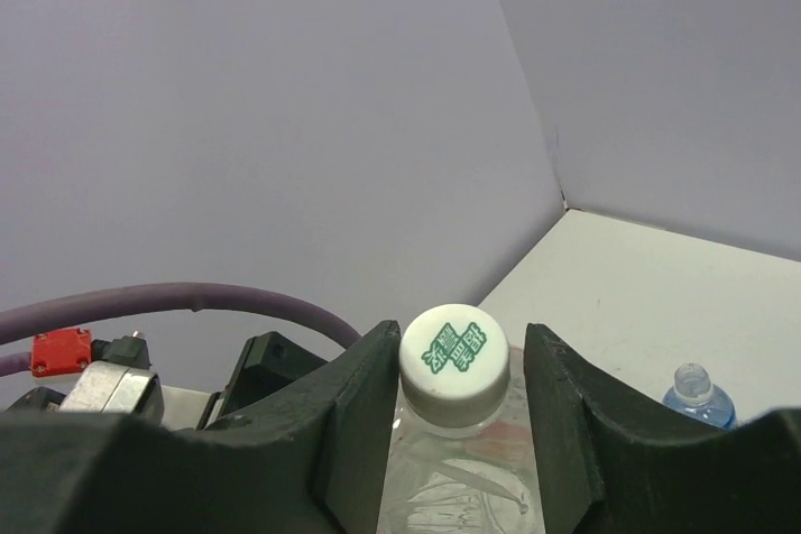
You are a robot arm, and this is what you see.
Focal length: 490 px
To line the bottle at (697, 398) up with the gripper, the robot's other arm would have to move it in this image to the left.
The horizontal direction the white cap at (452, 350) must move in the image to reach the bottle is right.
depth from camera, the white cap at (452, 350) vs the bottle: closer
